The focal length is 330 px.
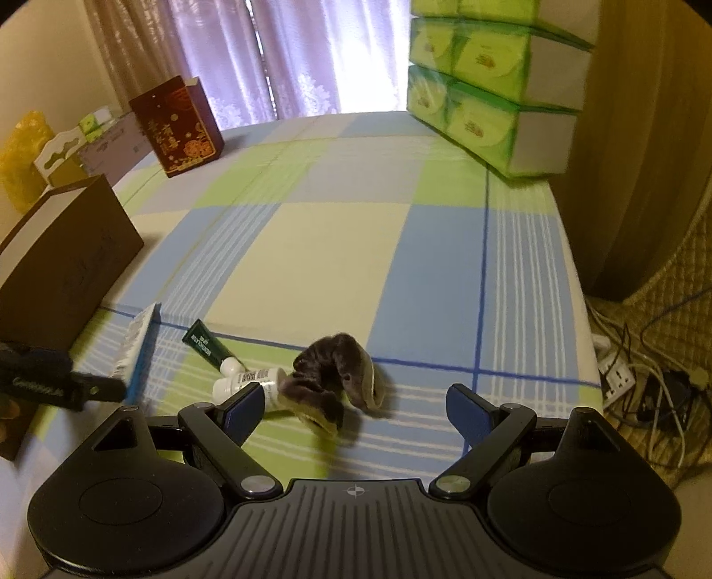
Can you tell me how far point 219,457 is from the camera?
0.06m

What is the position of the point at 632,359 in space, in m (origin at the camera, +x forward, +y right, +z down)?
(0.422, 0.496, 0.097)

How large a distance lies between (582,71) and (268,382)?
38.6 centimetres

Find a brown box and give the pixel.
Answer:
[62,267]

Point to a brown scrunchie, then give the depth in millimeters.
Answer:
(336, 372), 181 millimeters

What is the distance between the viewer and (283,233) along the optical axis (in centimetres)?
30.6

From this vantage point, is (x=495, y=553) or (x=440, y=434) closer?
(x=495, y=553)

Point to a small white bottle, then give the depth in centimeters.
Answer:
(271, 380), 18.6 centimeters

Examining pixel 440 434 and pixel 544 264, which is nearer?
pixel 440 434

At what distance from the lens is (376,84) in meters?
1.06

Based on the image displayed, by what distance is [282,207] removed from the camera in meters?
0.34

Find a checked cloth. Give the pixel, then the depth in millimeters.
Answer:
(337, 249), 279 millimeters

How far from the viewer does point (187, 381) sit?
0.22m

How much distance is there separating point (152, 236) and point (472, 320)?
14.84 inches

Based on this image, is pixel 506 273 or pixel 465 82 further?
pixel 465 82

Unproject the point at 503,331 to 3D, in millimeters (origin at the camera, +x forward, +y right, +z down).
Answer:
(203, 100, 17)

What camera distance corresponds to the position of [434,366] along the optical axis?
0.20 m

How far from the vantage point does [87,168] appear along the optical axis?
0.81 metres

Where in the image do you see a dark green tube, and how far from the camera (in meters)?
(208,345), 0.230 meters

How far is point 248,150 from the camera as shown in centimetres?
46.3

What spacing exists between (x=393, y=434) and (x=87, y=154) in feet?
4.22

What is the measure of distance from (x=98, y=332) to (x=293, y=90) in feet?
4.03
